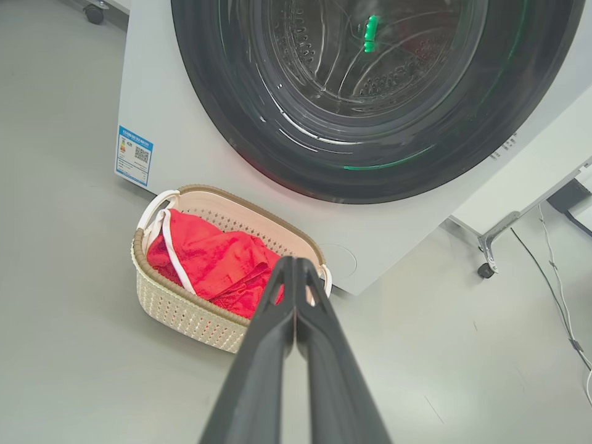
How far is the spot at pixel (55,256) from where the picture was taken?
The z-distance from the camera to the spot at pixel (55,256) is 46.0 centimetres.

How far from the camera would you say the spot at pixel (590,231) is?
The distance between the lens and the spot at pixel (590,231) is 274.4 centimetres.

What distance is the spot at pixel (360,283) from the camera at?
The depth of the spot at pixel (360,283) is 63.7 centimetres.

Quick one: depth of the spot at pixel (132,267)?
The distance from the camera to the spot at pixel (132,267) is 50.3 centimetres.

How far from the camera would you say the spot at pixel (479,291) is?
The spot at pixel (479,291) is at a depth of 103.0 centimetres.

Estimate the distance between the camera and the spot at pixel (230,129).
The distance between the lens and the spot at pixel (230,129) is 44.8 centimetres.

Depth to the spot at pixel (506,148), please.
Looking through the camera, the spot at pixel (506,148) is about 40.9 centimetres away.

